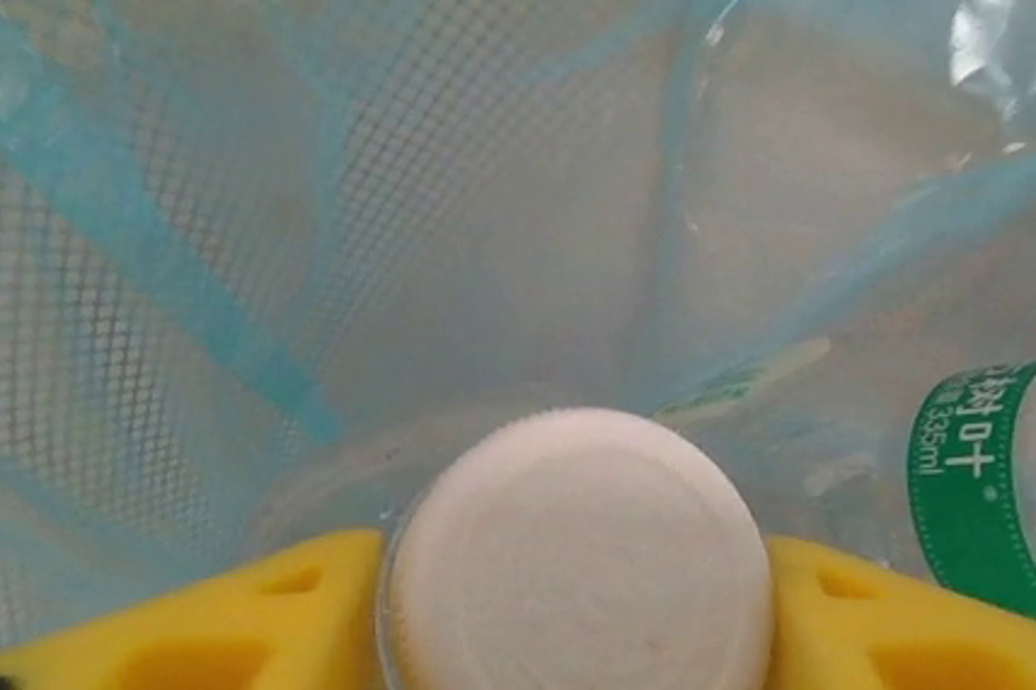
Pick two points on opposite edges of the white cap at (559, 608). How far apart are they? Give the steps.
True span ≈ 3.2 cm
Edges: (383, 608), (770, 608)
Span in pixels = 770 - 383 = 387 px
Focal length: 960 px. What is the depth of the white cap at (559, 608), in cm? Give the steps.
Depth = focal length * true span / span in pixels = 960 * 3.2 / 387 = 7.9 cm
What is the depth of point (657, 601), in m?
0.077
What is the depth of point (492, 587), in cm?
7.6
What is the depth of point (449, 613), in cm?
7.5
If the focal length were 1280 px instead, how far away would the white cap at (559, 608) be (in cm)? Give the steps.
Depth = focal length * true span / span in pixels = 1280 * 3.2 / 387 = 10.6 cm
